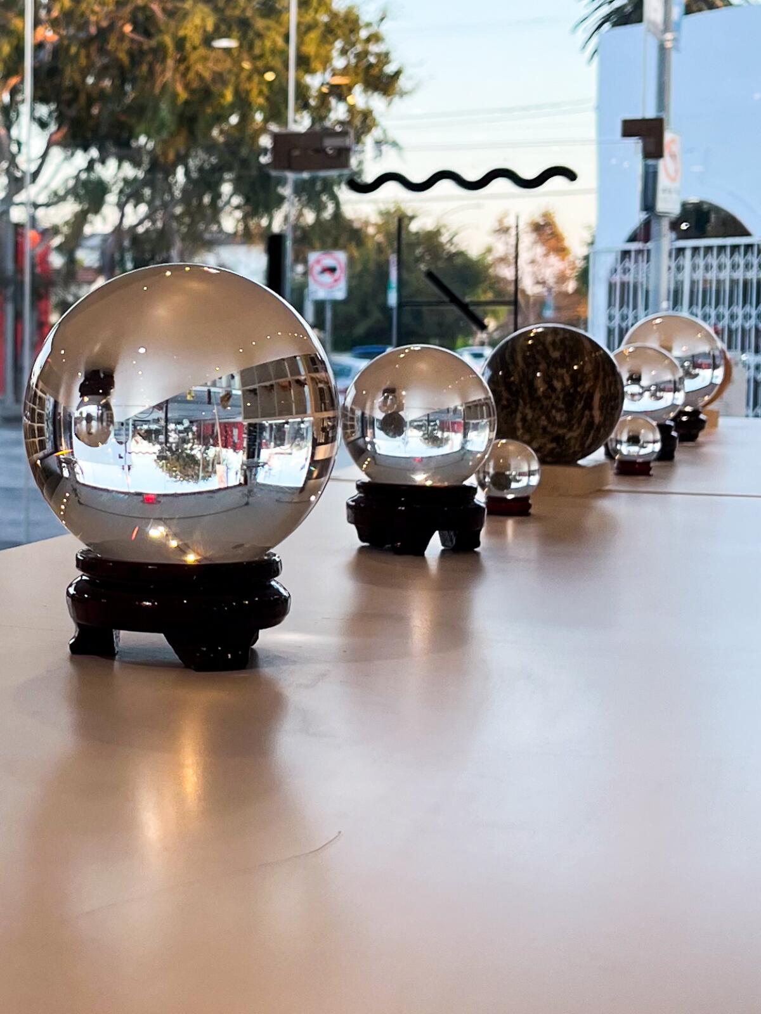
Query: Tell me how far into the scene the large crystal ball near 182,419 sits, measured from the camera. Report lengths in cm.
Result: Somewhere near 112.4 centimeters.
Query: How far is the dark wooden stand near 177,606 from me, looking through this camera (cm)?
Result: Somewhere near 114.0 centimeters.
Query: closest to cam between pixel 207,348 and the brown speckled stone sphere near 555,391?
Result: Pixel 207,348 sits closer.
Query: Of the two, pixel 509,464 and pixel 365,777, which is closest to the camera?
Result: Pixel 365,777, by the look of it.
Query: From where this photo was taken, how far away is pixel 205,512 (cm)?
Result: I'd estimate 113.5 centimeters.
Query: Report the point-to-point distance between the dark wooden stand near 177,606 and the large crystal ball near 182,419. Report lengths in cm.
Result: Close to 10.2 centimeters.
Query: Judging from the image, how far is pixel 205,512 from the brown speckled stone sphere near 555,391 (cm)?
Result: It comes to 50.8 centimeters.
